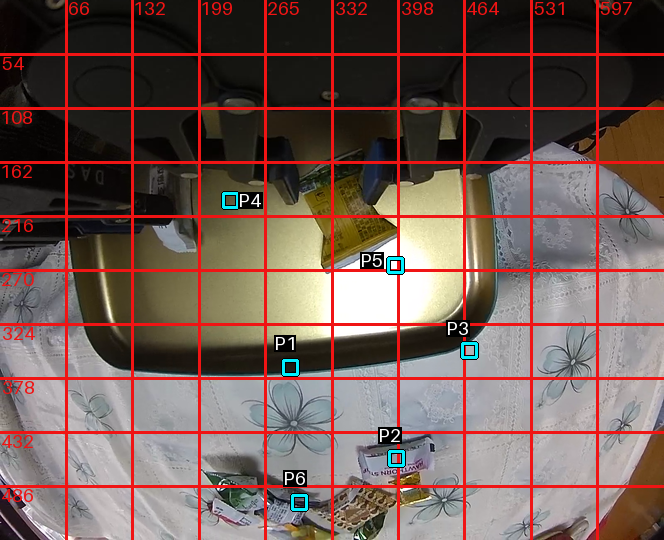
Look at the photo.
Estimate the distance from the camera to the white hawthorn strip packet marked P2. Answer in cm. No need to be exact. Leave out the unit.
21
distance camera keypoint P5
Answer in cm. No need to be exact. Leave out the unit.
21
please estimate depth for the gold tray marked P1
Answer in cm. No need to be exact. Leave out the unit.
19
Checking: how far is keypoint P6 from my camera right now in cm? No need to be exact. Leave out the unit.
22
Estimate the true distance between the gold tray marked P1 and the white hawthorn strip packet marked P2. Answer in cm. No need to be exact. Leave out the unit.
12
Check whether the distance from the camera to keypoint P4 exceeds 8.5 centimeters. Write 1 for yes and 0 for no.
1
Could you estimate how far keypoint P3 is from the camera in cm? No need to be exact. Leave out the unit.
21
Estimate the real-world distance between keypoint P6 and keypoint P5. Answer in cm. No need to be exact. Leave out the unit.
23
